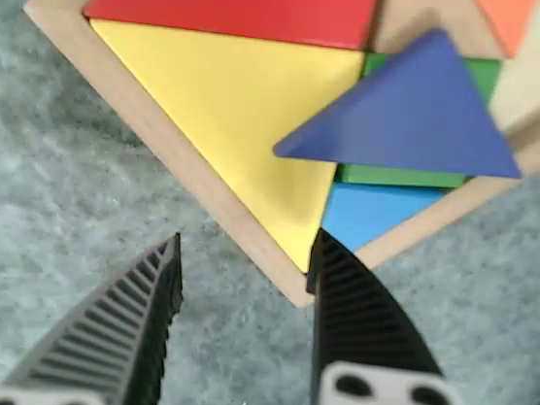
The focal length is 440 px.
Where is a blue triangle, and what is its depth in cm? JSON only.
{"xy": [418, 115], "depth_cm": 10.6}
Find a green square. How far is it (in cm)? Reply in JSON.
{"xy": [485, 71], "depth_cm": 10.5}
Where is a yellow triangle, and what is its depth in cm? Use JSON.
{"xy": [236, 93], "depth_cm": 10.8}
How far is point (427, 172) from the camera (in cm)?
11.8
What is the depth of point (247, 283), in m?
0.144
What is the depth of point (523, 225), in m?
0.136
